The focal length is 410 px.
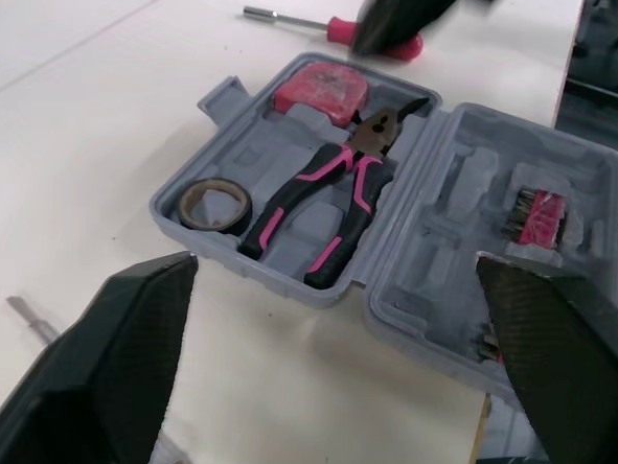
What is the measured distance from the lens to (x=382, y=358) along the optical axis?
205 millimetres

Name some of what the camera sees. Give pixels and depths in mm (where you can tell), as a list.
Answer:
- red-handled screwdriver (409, 48)
- red tape measure (318, 89): 306 mm

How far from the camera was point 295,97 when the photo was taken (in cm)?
30.0

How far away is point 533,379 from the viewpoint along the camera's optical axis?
78 mm

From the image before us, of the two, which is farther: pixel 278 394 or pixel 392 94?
pixel 392 94

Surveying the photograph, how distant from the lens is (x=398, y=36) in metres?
0.20

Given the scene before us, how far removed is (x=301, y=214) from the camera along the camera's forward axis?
250mm

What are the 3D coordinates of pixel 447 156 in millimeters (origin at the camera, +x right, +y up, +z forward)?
(93, 51, 281)

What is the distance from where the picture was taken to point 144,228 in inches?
9.48

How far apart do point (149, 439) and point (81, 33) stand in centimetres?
41.1

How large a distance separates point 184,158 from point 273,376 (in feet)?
0.53

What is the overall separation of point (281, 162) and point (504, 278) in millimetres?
198

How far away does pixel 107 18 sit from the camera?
388 mm

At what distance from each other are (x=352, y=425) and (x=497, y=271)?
0.402 ft

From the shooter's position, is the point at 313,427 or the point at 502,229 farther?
the point at 502,229

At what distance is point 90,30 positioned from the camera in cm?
37.4

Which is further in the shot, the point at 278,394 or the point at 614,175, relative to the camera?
the point at 614,175

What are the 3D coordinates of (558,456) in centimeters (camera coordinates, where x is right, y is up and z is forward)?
(4.2, -3.8, 7.0)
